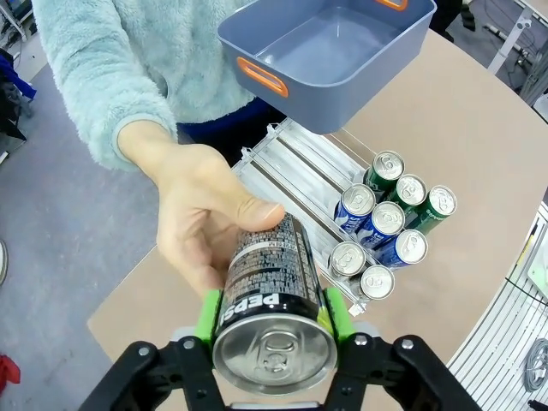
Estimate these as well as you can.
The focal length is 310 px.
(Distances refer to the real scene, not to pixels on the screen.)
Measure how far the spot at column 516, row 345 and the spot at column 152, row 207 are from each other. Roughly is fine. Reply in plain English.

Straight-line distance, the spot at column 516, row 345 to the spot at column 152, row 207: 172 centimetres.

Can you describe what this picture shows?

A person's hand and a gripper with green fingertips hold a dark can above a table where a group of drink cans stands near a plastic container.

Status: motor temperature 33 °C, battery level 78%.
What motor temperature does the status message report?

33 °C

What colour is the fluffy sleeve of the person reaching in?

Light blue

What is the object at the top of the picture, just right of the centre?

A plastic bin

What distance is there between the Pepsi can seen at column 267, row 303 and the spot at column 265, row 161? Roughly is fine. Answer in a sentence.

From the Pepsi can seen at column 267, row 303 to the spot at column 265, row 161 it is 54 centimetres.

